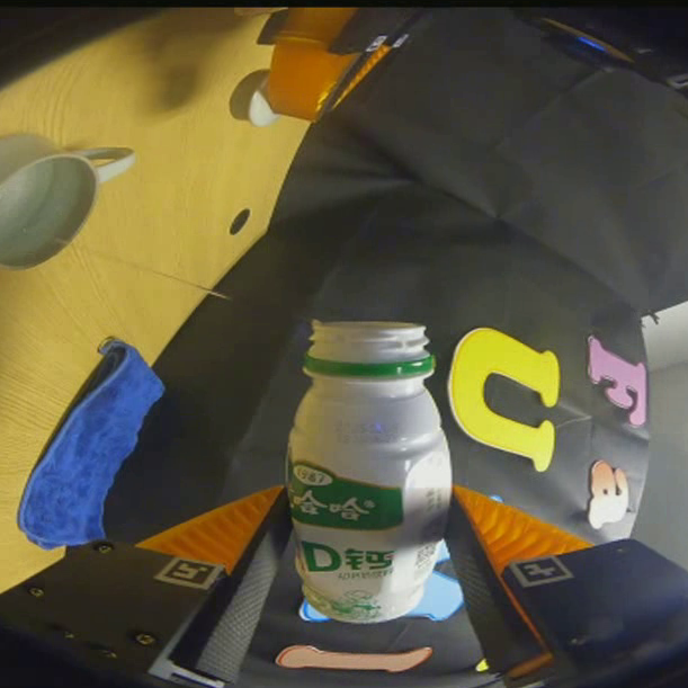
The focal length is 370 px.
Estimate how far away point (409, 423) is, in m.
0.113
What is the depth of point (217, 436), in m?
0.482
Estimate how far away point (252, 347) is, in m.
0.537
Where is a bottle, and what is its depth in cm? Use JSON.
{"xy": [367, 457], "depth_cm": 10.9}
